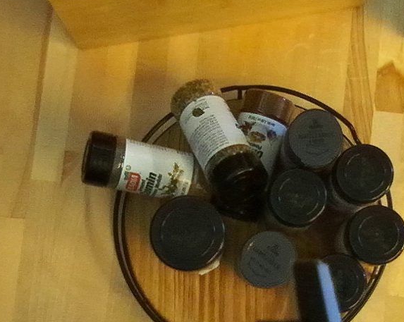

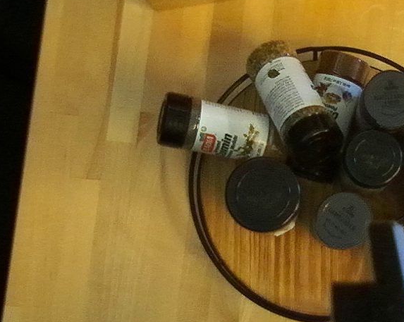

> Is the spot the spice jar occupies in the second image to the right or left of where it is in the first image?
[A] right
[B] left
[A]
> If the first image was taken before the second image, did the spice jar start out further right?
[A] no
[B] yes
[A]
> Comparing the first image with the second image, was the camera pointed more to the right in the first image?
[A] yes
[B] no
[A]
